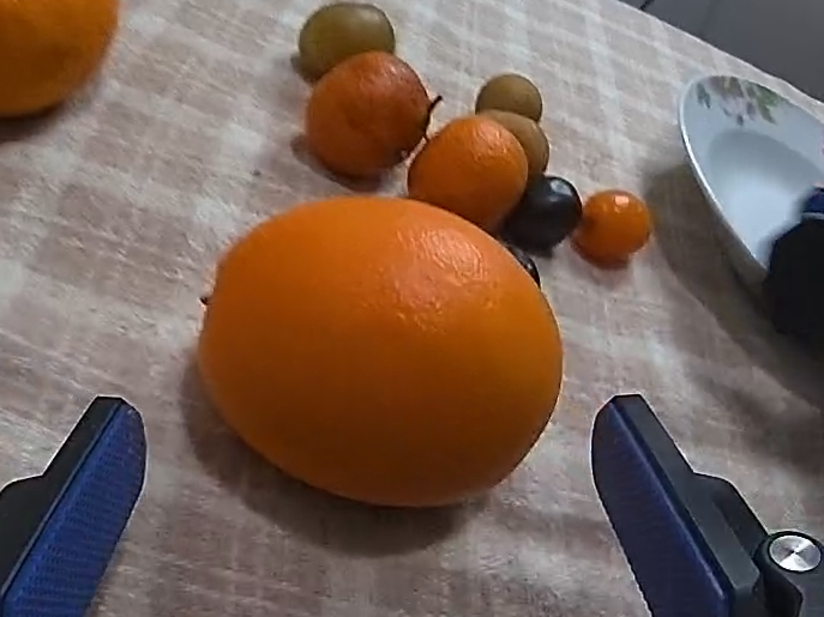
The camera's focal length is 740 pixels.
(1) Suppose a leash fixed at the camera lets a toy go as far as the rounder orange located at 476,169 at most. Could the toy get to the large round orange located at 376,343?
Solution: yes
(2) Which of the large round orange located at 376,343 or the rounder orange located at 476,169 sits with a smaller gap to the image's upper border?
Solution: the rounder orange
